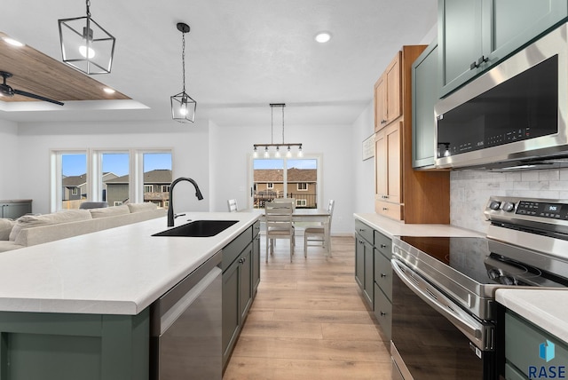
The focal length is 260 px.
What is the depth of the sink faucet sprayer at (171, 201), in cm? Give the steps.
Edges: (167, 224), (201, 193)
Physical span: about 35.8 cm
Apparent span = sqrt((201 - 167)^2 + (224 - 193)^2) = 46 px
Distance = focal length * physical span / apparent span = 260 * 35.8 / 46 = 202.3 cm
